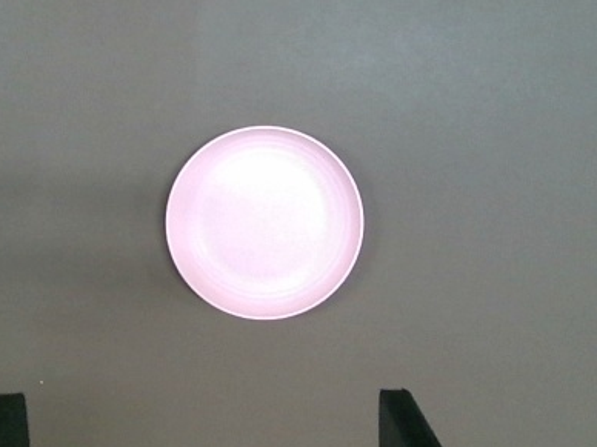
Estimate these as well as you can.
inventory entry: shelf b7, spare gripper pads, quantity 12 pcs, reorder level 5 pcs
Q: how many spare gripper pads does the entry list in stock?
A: the entry lists 12 pcs of spare gripper pads.
Q: Could you tell me the width of the pink plate at 266,221?
A: About 19.8 centimeters.
Q: How far away from the viewer does the pink plate at 266,221 sit?
A: 61.1 centimeters.
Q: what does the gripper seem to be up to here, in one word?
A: reaching
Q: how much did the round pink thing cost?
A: can't tell from the photo
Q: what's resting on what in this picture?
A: a pink plate is resting on a plain grey surface.
